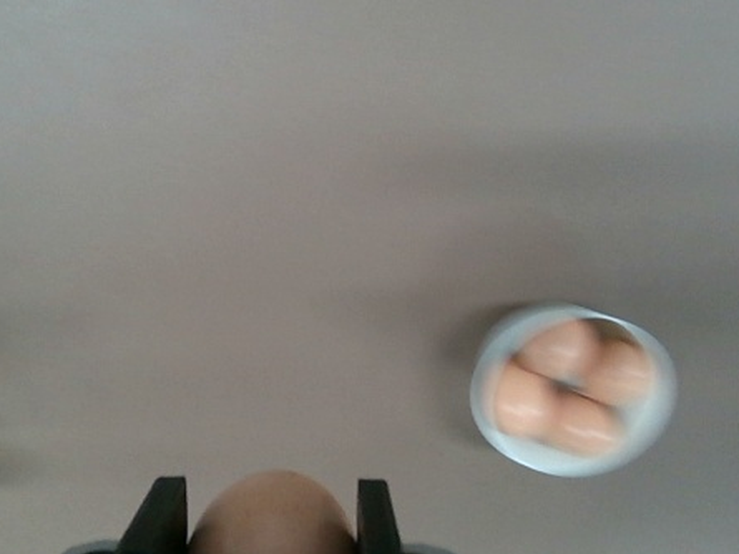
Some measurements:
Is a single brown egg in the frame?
yes
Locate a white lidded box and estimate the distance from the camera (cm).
white lidded box not visible
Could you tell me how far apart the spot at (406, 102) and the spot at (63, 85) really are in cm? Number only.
22.0
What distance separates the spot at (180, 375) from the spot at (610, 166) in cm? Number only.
33.2
